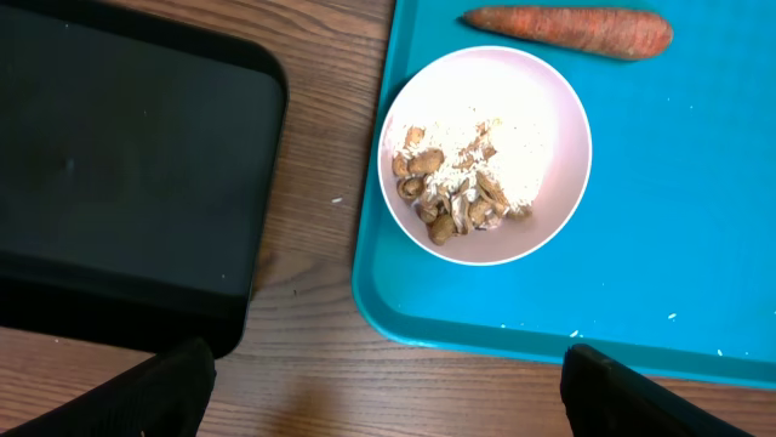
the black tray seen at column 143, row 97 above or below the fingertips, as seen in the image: above
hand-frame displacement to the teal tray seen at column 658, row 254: right: 0.198 m, down: 0.076 m, forward: 0.175 m
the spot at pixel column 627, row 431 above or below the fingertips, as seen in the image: below
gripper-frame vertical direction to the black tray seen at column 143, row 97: up
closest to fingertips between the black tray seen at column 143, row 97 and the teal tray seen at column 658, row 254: the black tray
